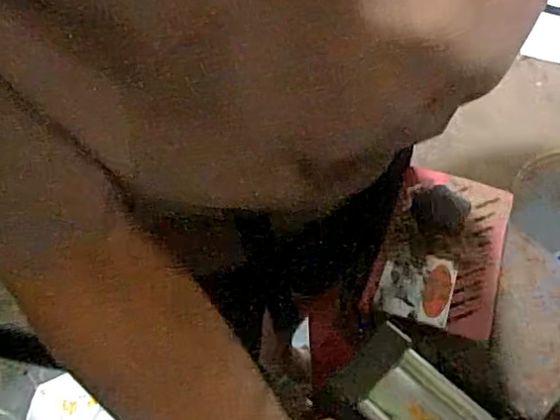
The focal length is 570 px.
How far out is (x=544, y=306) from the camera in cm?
61.4

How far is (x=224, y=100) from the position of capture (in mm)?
333

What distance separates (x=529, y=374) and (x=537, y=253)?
147 mm

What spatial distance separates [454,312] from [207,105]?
0.372 metres

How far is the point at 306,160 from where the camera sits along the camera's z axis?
0.414 metres

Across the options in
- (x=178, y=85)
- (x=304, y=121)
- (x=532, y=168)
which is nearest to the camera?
(x=178, y=85)

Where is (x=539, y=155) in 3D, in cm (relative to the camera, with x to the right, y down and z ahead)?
(88.8, -18.8, 194.8)

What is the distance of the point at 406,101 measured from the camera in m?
0.380

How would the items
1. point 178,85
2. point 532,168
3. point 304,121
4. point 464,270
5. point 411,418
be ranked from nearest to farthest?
point 178,85, point 304,121, point 411,418, point 464,270, point 532,168

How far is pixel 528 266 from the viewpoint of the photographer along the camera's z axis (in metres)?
0.640

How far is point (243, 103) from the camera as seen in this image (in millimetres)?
342

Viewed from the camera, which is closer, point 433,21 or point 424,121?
point 433,21

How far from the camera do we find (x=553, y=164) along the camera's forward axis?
6.276 ft

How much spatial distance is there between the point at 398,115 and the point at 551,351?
34.9cm

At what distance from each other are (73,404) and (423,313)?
745 mm

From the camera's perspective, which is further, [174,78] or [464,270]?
[464,270]

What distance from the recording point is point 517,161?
197.7 cm

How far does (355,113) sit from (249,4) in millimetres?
125

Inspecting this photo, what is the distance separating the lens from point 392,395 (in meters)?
0.434

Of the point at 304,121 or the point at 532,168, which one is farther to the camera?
the point at 532,168

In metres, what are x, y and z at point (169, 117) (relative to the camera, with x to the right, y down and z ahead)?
(-0.063, -0.053, 0.322)

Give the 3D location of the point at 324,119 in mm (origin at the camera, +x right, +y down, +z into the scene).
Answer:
(30, -61, 380)

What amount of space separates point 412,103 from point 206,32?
161 mm
